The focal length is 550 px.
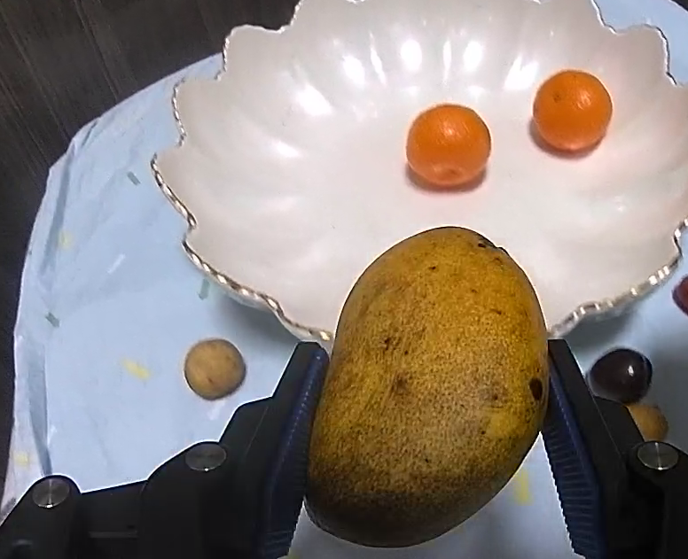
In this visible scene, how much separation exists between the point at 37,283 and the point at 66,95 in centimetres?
20.7

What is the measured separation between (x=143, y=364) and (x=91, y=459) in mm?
56

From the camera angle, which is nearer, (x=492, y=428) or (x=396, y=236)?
(x=492, y=428)

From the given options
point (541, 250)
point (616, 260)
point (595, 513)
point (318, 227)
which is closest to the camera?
point (595, 513)

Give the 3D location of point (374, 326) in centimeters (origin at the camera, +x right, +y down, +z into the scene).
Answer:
(0.6, 0.9, 10.8)

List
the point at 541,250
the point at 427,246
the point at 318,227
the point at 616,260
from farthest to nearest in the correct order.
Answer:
1. the point at 318,227
2. the point at 541,250
3. the point at 616,260
4. the point at 427,246

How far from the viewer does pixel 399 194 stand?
0.295 meters

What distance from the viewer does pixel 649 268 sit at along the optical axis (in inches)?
7.18

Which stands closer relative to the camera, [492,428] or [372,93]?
[492,428]

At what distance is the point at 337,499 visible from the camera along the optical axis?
0.302ft

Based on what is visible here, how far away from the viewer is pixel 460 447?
0.089 m

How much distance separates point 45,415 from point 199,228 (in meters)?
0.134

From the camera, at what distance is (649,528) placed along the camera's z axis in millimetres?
64

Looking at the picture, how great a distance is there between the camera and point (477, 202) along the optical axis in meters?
0.283

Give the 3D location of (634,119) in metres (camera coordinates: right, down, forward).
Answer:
(0.164, -0.090, 0.268)

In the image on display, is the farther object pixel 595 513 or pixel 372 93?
pixel 372 93

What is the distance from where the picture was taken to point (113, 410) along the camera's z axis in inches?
9.74

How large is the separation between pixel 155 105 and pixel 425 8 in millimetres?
217

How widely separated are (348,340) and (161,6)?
44.0 cm

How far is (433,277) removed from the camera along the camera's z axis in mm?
109

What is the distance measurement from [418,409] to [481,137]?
20.3 centimetres

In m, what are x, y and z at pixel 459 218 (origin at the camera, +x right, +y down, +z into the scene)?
(0.060, -0.032, 0.278)

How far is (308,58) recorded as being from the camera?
1.084 ft
